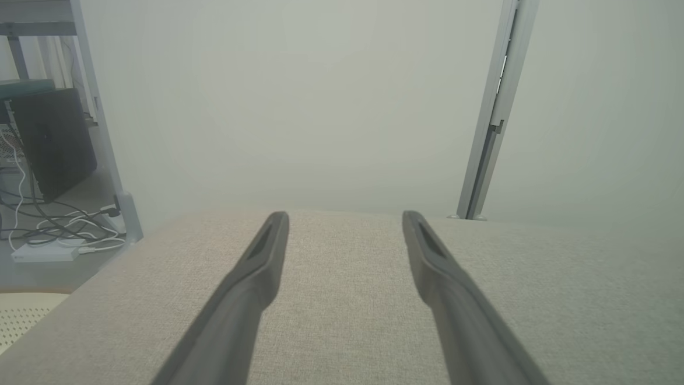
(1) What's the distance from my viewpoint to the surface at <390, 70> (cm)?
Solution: 63.3 centimeters.
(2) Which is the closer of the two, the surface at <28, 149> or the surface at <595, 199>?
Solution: The surface at <595, 199>.
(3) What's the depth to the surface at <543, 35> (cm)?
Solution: 57.5 centimeters.
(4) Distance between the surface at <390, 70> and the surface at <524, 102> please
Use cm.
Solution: 32.2 centimeters.
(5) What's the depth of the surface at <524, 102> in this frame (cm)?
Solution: 64.0 centimeters.
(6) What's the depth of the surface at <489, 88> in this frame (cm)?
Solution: 63.6 centimeters.
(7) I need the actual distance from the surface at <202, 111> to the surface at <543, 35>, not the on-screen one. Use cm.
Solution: 80.1 centimeters.
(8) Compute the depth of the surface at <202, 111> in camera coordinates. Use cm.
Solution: 70.5 centimeters.
